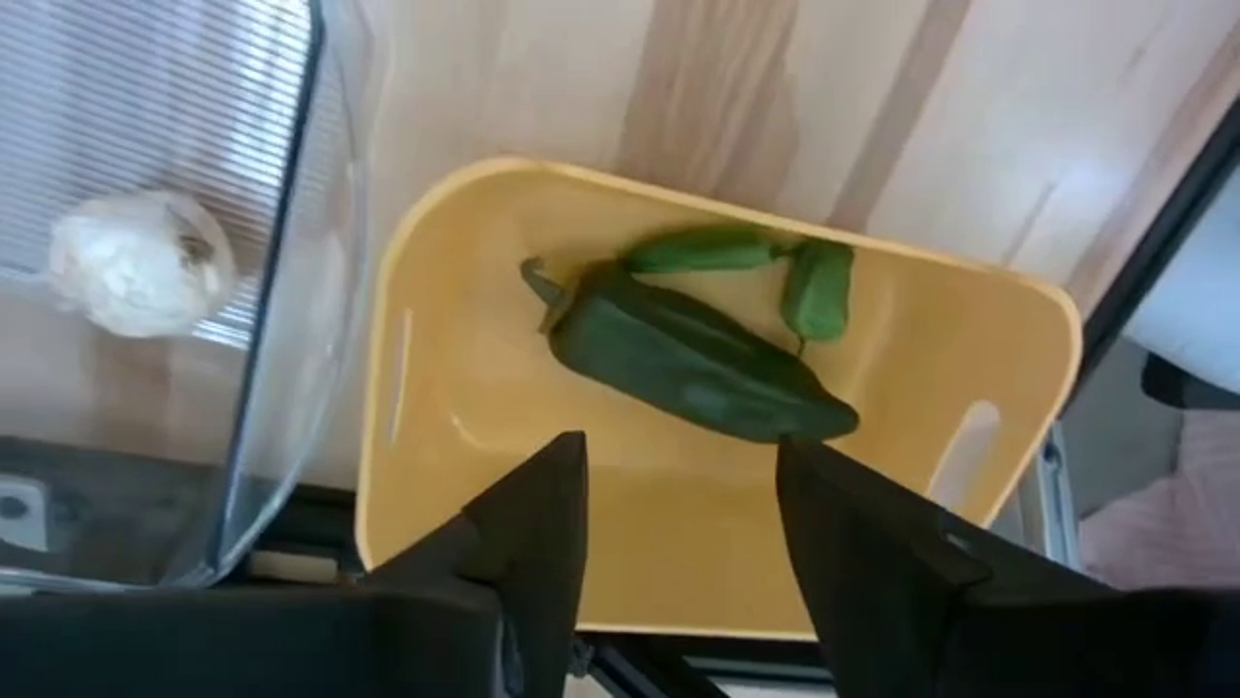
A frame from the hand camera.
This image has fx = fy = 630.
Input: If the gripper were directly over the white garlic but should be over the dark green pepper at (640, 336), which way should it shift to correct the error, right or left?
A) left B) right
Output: B
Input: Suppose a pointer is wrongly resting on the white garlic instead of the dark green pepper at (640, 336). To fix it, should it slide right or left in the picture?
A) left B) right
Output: B
